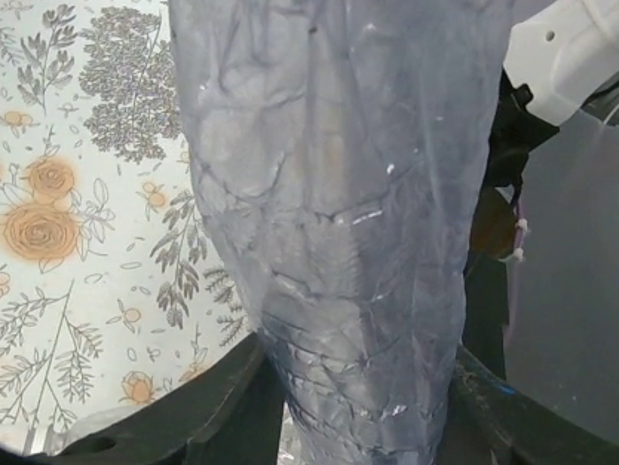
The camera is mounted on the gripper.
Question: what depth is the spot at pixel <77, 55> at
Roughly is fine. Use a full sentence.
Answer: From the lens, the spot at pixel <77, 55> is about 46 centimetres away.

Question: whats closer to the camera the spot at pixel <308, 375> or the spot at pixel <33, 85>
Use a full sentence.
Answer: Between the spot at pixel <308, 375> and the spot at pixel <33, 85>, the one more in the foreground is the spot at pixel <308, 375>.

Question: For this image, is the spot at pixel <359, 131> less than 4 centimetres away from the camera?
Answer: No.

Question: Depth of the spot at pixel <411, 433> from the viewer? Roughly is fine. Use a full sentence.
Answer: The range from the camera to the spot at pixel <411, 433> is 11 centimetres.

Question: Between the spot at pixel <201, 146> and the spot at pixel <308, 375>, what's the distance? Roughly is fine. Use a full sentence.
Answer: Between the spot at pixel <201, 146> and the spot at pixel <308, 375>, the distance is 5 centimetres.

